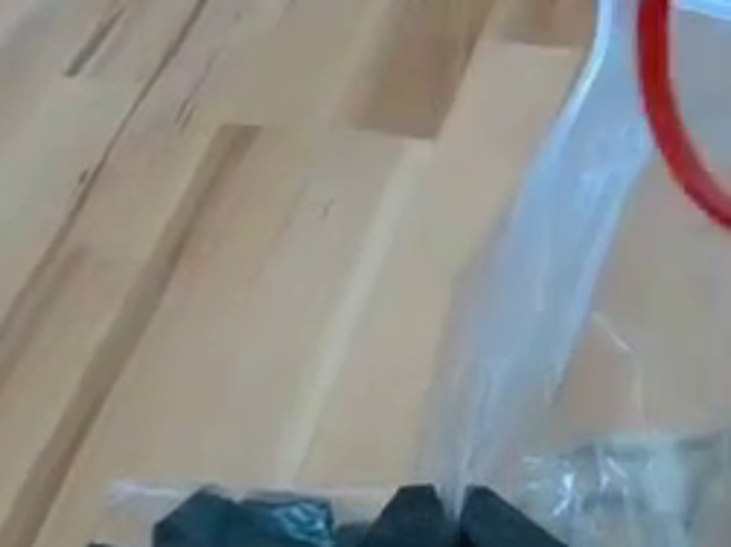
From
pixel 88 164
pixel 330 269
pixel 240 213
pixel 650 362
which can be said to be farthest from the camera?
pixel 88 164

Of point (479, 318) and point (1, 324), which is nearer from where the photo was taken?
point (479, 318)

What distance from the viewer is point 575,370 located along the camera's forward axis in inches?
11.15

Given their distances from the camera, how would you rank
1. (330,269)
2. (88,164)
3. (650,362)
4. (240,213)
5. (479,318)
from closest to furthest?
(650,362) < (479,318) < (330,269) < (240,213) < (88,164)

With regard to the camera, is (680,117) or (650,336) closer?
(650,336)

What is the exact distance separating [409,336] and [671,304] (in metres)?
0.081

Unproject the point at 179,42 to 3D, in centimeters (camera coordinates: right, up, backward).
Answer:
(-8.0, 9.8, -41.3)

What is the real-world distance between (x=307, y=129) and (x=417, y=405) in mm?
130

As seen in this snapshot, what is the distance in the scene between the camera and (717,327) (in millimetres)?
283

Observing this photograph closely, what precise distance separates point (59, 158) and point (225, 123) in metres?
0.070

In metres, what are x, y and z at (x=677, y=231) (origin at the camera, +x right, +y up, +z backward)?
(0.099, 0.013, -0.307)

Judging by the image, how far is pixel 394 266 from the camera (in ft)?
1.050

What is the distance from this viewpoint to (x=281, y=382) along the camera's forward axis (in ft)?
0.988

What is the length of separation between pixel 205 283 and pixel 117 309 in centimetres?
3.3

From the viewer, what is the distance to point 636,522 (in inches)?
9.68

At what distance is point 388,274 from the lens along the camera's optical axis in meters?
0.318

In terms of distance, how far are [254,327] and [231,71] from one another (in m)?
0.129

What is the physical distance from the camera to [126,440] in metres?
0.298

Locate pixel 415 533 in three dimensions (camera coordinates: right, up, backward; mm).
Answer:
(5, -25, -89)

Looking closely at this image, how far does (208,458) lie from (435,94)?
16.4 centimetres

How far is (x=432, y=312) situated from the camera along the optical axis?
0.306 meters

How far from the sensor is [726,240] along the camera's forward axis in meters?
0.301

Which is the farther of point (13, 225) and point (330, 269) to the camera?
point (13, 225)
